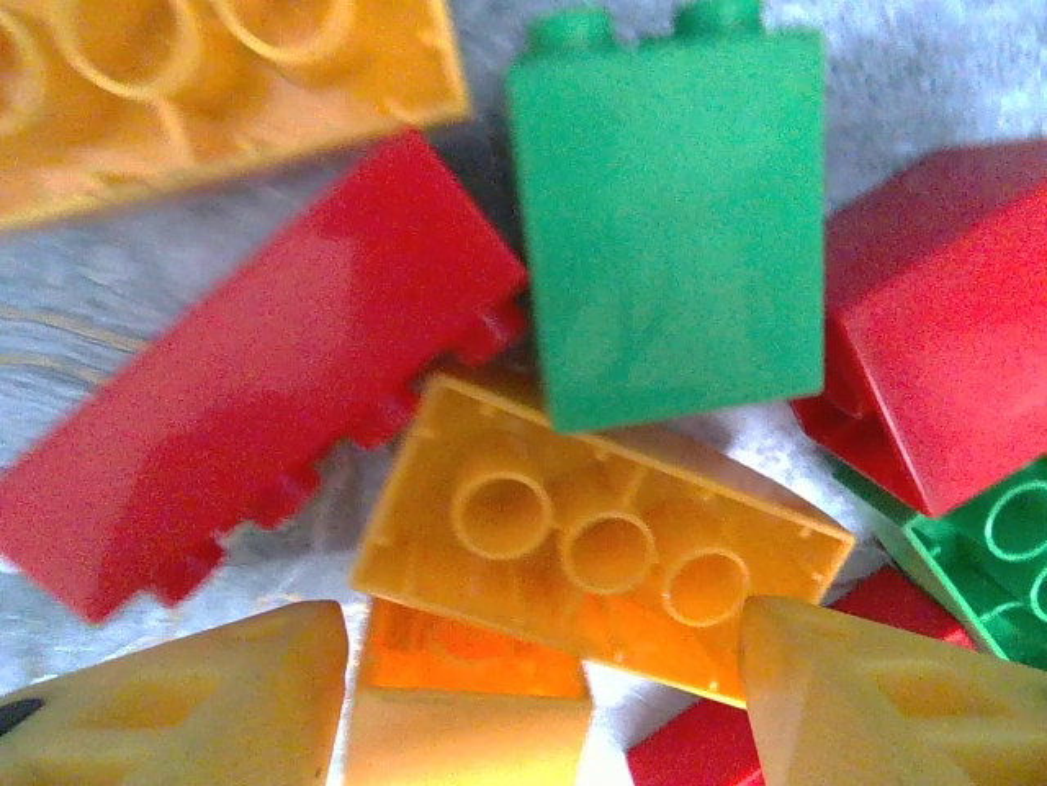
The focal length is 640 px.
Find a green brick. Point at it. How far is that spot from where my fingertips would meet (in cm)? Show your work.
Where the fingertips would meet: at (540, 635), depth ≈ 9.3 cm
Green brick: at (666, 154), depth ≈ 6.4 cm
Forward = object depth - fingertip depth = 6.4 - 9.3 = -2.9 cm
Right of the fingertips ≈ 1.2 cm
Down from the fingertips ≈ -5.9 cm
Distance = √(forward² + right² + down²) = √((-2.9)² + 1.2² + (-5.9)²) = 6.7 cm
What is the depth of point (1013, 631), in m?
0.107
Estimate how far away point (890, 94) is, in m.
0.096
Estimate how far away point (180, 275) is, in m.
0.092
